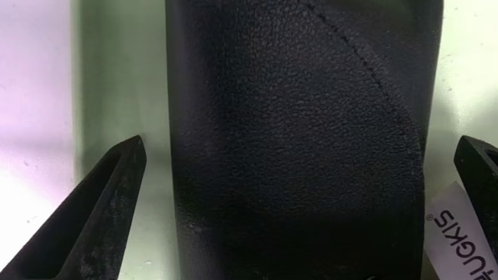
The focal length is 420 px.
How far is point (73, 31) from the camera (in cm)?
12.3
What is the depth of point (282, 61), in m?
0.090
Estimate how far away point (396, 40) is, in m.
0.105
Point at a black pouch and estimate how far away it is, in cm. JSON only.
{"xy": [302, 34], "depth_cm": 8.8}
